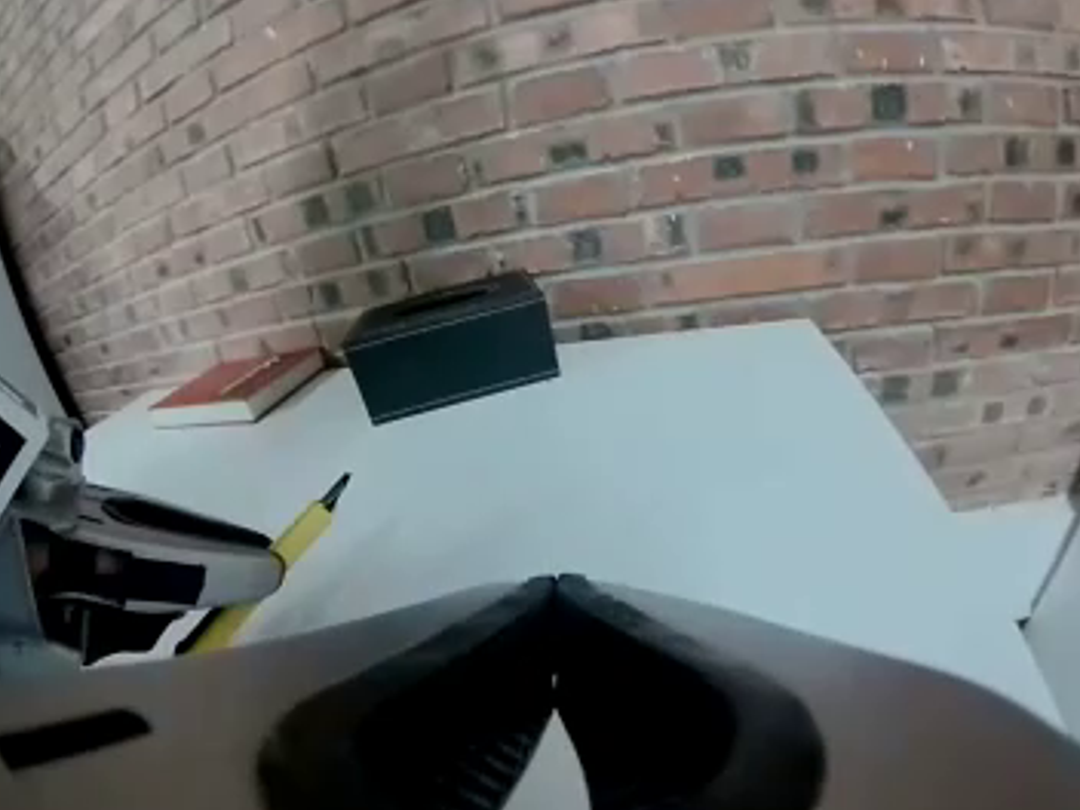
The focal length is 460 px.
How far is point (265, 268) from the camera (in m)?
0.612
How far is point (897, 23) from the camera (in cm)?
37.1
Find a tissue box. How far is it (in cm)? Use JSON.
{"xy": [437, 348], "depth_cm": 43.2}
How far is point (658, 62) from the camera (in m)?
0.437
